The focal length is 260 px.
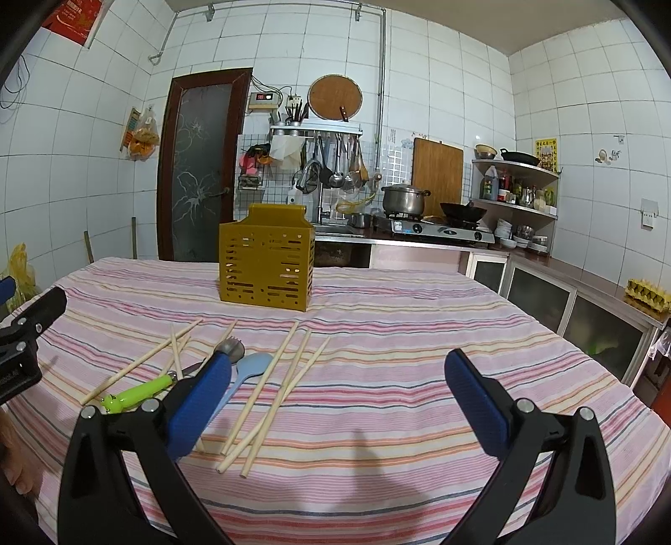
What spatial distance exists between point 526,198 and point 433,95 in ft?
3.449

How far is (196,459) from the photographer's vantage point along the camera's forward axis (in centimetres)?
13.5

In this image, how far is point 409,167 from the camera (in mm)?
1678

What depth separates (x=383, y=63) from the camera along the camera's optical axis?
1413mm

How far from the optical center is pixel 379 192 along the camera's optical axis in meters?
1.675

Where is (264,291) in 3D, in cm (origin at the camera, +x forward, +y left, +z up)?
(40.5, 11.5, -2.5)

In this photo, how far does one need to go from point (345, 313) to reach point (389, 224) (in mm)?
1010

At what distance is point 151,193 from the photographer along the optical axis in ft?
4.913

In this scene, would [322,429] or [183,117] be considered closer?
[322,429]

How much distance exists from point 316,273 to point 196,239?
4.915 ft

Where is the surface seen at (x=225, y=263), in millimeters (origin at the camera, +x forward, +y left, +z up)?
(398, 181, 21)

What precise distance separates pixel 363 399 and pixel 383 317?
0.185 m

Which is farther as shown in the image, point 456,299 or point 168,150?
point 168,150

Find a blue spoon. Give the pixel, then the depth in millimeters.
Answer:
(245, 371), 242 millimeters

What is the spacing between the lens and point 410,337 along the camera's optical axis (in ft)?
1.104

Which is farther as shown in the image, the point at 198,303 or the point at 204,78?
the point at 204,78

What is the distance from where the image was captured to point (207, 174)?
154.4cm

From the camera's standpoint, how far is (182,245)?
5.491ft
